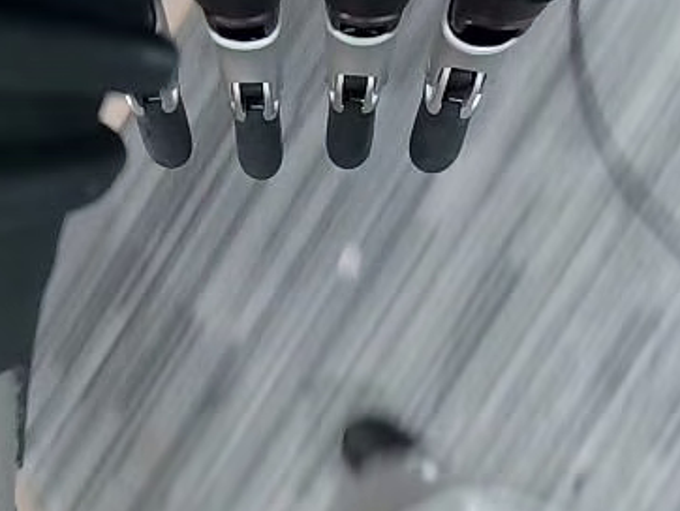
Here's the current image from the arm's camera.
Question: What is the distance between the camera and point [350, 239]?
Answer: Depth: 66.5 centimeters.

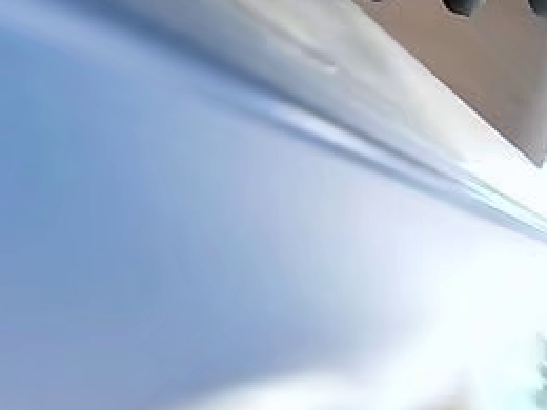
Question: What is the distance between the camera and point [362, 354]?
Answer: Depth: 15.9 centimeters.

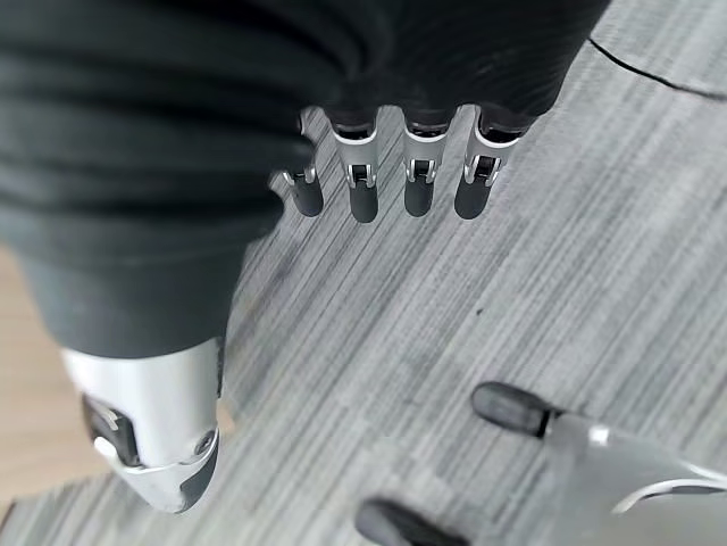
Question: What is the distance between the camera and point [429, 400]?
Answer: Depth: 59.7 centimeters.

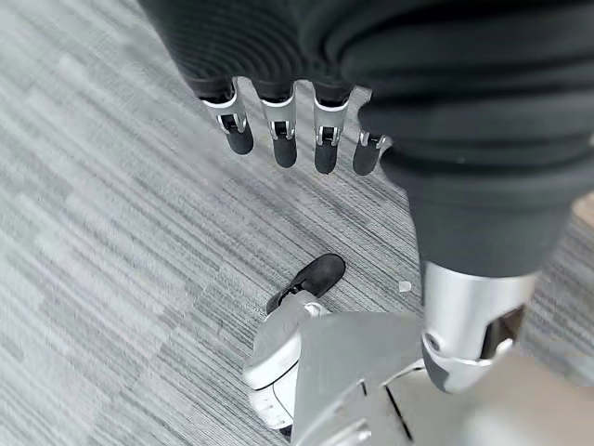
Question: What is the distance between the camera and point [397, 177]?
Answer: Depth: 6.0 centimeters.

